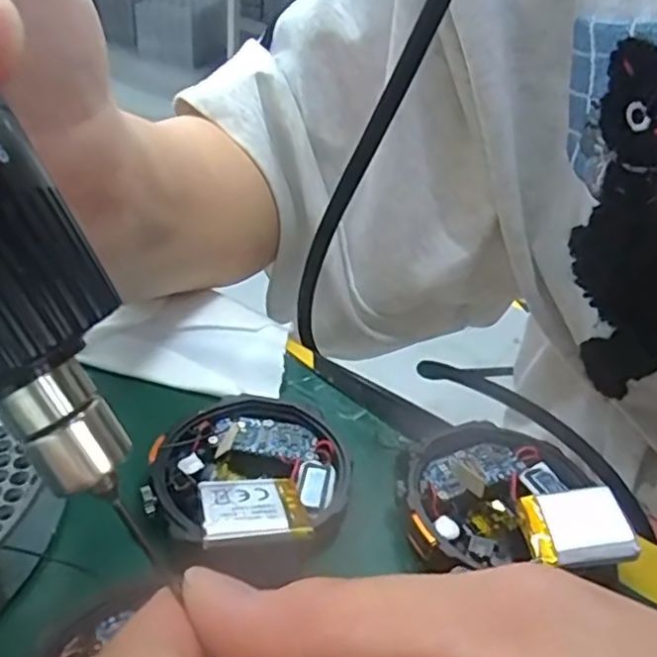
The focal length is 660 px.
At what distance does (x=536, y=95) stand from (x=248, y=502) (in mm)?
174

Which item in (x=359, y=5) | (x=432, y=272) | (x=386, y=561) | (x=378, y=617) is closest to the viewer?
(x=378, y=617)

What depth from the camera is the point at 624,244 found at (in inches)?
7.78

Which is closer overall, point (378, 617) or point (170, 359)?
point (378, 617)

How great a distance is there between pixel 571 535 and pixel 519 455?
0.100 ft

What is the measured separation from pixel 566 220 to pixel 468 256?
4.7 centimetres

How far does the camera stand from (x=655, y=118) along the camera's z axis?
0.179 m

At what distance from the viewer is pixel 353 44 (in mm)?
251

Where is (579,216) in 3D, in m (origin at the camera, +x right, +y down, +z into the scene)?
(0.085, -0.038, 0.223)

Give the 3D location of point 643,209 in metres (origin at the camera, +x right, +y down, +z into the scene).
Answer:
(0.091, -0.034, 0.189)

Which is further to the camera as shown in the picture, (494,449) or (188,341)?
(188,341)

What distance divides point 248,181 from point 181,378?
96mm

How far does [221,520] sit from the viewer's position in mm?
142

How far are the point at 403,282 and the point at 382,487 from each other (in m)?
0.119

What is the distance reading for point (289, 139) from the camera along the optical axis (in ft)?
0.911

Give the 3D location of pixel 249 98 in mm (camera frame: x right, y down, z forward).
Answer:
(-32, -93, 268)

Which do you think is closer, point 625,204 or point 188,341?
point 625,204

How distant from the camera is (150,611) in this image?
10.2cm

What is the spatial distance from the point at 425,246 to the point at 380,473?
4.69 inches

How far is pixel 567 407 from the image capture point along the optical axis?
13.26 inches

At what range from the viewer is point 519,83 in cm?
23.6

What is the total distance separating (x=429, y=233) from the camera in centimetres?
27.0

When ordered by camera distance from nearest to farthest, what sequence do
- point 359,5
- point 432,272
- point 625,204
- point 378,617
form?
1. point 378,617
2. point 625,204
3. point 359,5
4. point 432,272
